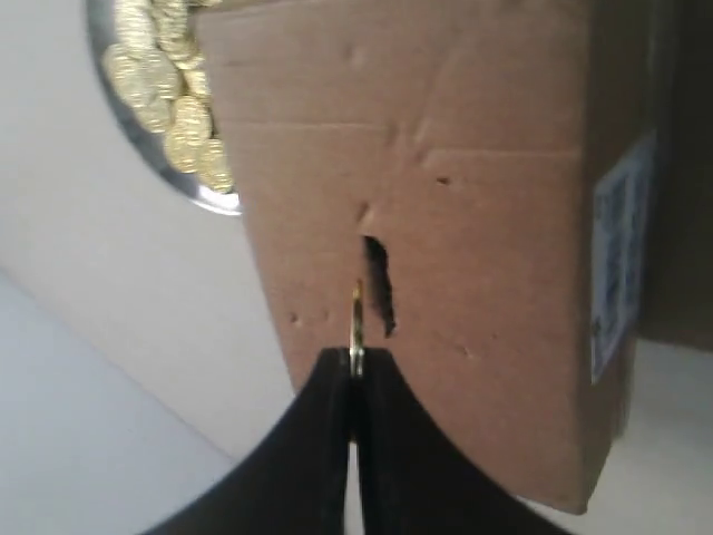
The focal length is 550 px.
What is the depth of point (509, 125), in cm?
14.5
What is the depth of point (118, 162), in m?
0.455
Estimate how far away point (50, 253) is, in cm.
62.1
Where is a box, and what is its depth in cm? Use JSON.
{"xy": [457, 134], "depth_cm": 15.4}
